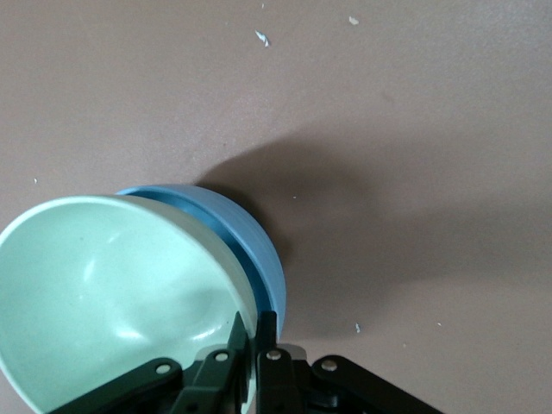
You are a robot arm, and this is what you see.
Guess how far the blue bowl seen at (259, 258) is from the lens. No need to be exact.
approx. 18 cm
Find the depth of the green bowl seen at (112, 292). No need to be exact.
approx. 21 cm
Distance, the green bowl seen at (112, 292) to the blue bowl seen at (259, 258)? No need to be exact.
approx. 10 cm
With point (204, 15) as zero, what's the depth of point (49, 69)? No need to be exact.
approx. 5 cm
Point (486, 230) — depth? No need to be exact.
approx. 17 cm
